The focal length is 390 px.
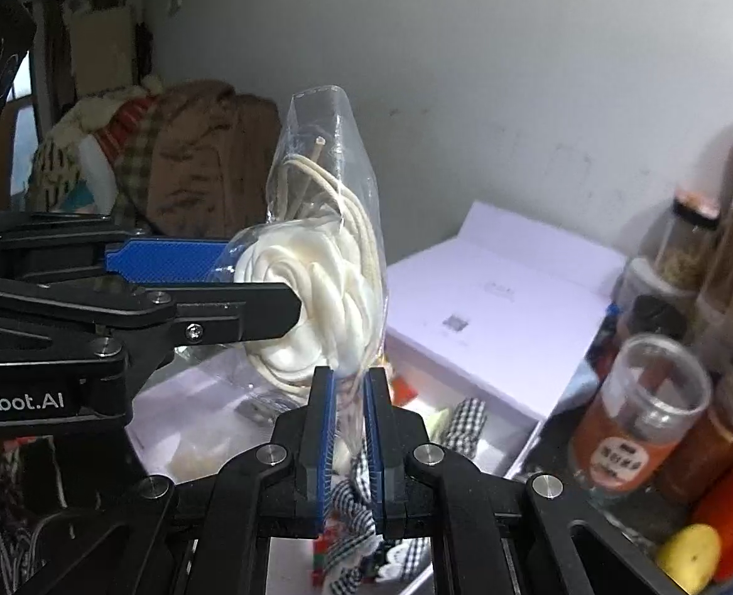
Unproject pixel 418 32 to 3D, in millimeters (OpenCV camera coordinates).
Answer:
(85, -406, 491)

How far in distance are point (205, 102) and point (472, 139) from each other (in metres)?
0.540

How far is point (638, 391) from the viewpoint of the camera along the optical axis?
0.202m

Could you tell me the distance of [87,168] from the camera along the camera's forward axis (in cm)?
58.2

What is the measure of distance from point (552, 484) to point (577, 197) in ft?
1.441

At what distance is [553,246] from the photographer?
1.415ft

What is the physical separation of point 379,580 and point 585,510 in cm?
17.2

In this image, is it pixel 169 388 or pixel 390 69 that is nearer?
pixel 169 388

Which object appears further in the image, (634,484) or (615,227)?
(615,227)

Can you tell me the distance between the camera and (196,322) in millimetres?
95

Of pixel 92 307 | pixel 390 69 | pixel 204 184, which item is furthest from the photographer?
pixel 204 184

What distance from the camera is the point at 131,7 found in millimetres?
1849

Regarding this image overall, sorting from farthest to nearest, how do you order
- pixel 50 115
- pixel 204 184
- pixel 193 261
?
1. pixel 50 115
2. pixel 204 184
3. pixel 193 261

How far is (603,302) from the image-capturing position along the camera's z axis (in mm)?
371

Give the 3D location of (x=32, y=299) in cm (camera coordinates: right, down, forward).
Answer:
(-7.6, 0.2, 6.4)

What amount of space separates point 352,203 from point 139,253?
0.082 metres

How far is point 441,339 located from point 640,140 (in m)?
0.314

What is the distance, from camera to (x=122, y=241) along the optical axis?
0.126 meters

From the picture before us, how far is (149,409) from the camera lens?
0.845 feet

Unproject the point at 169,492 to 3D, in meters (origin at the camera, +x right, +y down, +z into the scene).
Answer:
(-0.038, 0.039, 0.063)

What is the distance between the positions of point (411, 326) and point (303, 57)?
0.710 meters

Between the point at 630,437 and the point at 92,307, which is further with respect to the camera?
the point at 630,437

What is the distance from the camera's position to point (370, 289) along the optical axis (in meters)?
0.127
